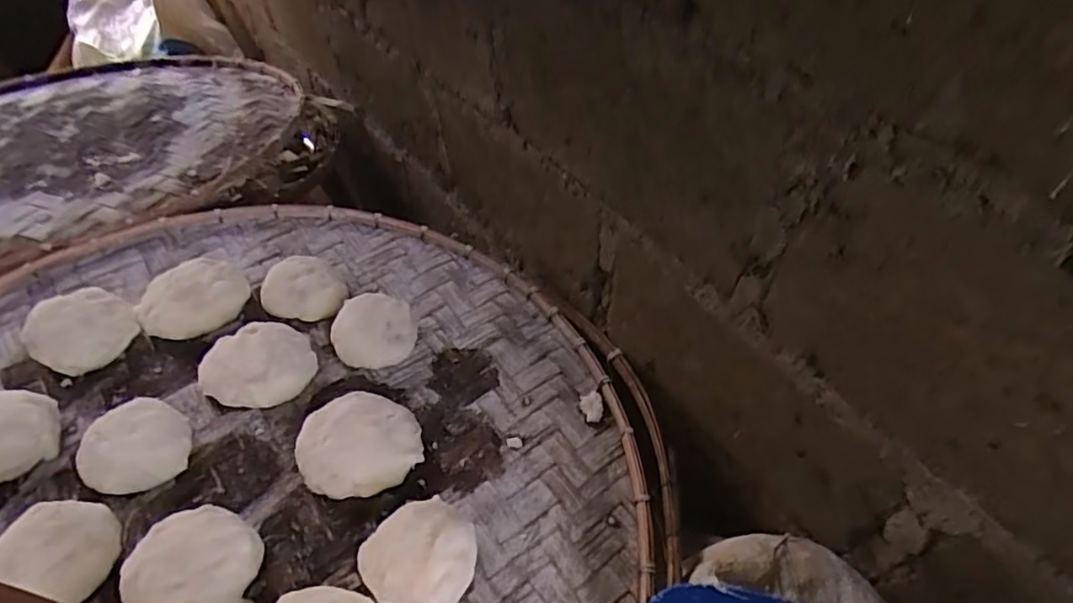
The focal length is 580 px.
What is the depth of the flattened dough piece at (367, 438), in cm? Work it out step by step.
Edge pixels: (294, 446), (424, 446)
True size: about 11.6 cm
Size in the image = 424 - 294 = 130 px
Distance from the camera = focal length * true size / size in the image = 580 * 11.6 / 130 = 51.8 cm
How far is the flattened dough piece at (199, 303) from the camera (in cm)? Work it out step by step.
Edge pixels: (141, 326), (243, 273)
True size: about 12.3 cm
Size in the image = sqrt((243 - 141)^2 + (326 - 273)^2) = 115 px
Distance from the camera = focal length * true size / size in the image = 580 * 12.3 / 115 = 62.0 cm
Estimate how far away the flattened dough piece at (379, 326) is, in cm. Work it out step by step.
Edge pixels: (330, 330), (417, 330)
True size: about 9.4 cm
Size in the image = 417 - 330 = 87 px
Distance from the camera = focal length * true size / size in the image = 580 * 9.4 / 87 = 62.7 cm
